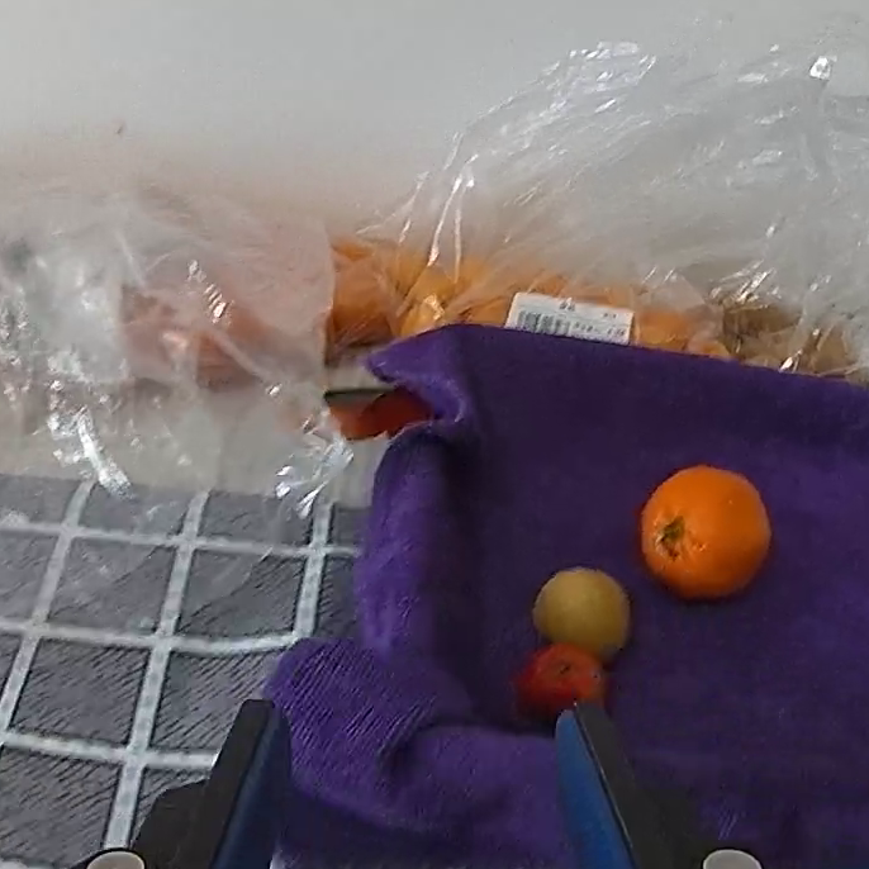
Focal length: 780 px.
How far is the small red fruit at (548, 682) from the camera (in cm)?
20.4
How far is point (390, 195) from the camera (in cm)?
39.9
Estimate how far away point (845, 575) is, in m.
0.26
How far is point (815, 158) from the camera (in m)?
0.35
